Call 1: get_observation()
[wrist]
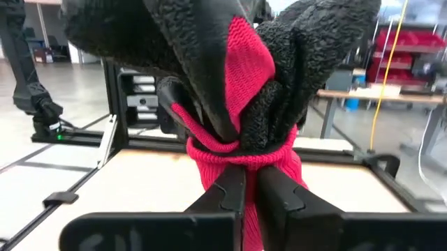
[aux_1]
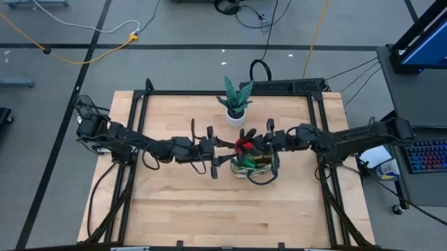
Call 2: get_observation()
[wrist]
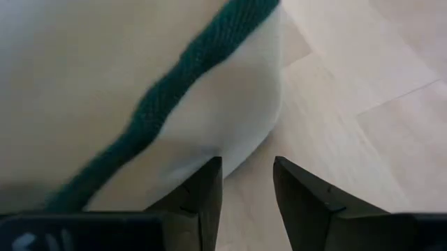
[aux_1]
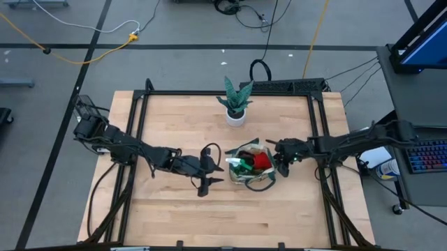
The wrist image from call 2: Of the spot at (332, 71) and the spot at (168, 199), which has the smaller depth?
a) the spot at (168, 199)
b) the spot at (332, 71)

a

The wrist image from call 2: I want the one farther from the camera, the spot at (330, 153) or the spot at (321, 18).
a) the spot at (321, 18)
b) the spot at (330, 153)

a

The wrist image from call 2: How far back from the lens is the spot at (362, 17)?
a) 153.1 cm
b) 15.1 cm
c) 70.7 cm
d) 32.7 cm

b

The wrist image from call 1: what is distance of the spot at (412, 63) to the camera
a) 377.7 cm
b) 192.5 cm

a

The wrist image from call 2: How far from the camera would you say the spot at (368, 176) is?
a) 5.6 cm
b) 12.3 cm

b

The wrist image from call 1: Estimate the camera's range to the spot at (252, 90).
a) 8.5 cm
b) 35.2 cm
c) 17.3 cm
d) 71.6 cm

a

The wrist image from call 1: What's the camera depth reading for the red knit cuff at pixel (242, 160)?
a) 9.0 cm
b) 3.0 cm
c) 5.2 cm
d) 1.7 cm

a

